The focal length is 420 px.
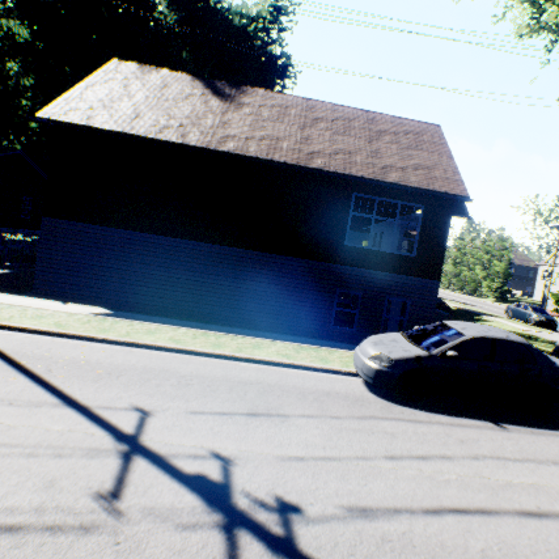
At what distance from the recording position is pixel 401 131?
19.5 meters

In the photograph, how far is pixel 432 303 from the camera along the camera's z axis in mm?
16292

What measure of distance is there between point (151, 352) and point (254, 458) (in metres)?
4.99

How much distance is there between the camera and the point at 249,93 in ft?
66.5

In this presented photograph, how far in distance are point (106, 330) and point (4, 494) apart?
666 centimetres

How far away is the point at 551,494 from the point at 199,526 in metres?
4.67

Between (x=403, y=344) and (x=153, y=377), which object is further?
(x=403, y=344)

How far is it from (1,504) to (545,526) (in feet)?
18.6

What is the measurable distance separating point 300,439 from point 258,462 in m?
0.98

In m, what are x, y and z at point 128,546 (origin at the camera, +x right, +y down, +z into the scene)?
(-1.25, 2.27, 3.75)

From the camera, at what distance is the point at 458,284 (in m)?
74.3

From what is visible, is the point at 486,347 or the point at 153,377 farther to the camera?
the point at 486,347

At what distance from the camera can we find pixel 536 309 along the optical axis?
3027 cm

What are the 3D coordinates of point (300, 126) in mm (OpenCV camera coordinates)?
(998, -6711, 18350)

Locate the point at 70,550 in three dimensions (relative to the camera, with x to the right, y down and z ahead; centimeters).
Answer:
(-167, 220, 365)

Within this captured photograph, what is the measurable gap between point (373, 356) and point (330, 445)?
3.18m

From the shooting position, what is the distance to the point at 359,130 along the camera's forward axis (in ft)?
62.1

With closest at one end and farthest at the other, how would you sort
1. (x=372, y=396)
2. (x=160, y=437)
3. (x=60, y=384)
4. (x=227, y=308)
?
(x=160, y=437)
(x=60, y=384)
(x=372, y=396)
(x=227, y=308)

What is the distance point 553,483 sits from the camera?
562 centimetres

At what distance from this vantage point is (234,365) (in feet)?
31.3

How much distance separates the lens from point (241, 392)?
25.9 ft

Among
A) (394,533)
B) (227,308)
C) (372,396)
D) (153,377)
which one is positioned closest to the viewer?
(394,533)
